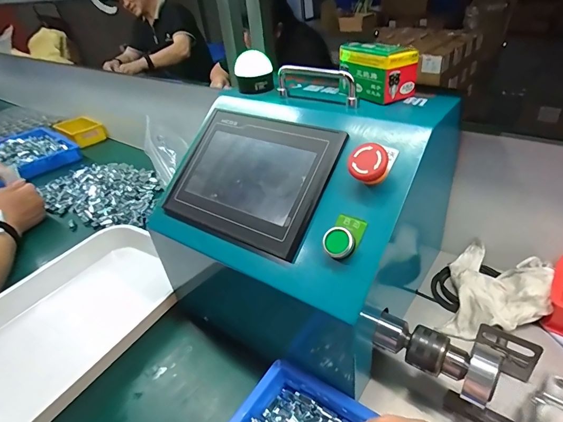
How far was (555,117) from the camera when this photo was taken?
1844 millimetres

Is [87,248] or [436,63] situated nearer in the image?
[87,248]

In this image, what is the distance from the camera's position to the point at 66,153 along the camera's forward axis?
1082 millimetres

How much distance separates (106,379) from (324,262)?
1.179 ft

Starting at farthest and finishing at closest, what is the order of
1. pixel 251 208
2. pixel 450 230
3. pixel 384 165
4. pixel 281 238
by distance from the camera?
pixel 450 230 → pixel 251 208 → pixel 281 238 → pixel 384 165

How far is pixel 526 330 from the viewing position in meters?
0.426

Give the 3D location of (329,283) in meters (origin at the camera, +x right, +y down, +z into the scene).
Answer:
(0.046, 0.067, 0.324)

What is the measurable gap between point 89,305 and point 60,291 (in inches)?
2.13

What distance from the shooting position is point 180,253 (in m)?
0.522

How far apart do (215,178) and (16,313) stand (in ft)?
1.367

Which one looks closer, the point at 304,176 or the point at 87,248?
the point at 304,176

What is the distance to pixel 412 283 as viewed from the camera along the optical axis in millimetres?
513

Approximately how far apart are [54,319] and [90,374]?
212mm

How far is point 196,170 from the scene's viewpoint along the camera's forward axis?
0.455m

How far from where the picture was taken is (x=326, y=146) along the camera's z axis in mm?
375

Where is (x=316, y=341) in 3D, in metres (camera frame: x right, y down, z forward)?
(0.046, 0.167, 0.449)

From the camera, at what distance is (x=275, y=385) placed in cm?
40.6

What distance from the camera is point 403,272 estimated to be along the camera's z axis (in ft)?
1.709

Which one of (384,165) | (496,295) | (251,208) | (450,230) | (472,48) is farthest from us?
(472,48)

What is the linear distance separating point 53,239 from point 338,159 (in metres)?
0.659

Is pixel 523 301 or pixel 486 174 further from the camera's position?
pixel 486 174

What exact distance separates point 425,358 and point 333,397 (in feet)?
0.398

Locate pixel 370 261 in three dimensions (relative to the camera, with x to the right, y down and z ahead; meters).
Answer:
(0.081, 0.046, 0.316)
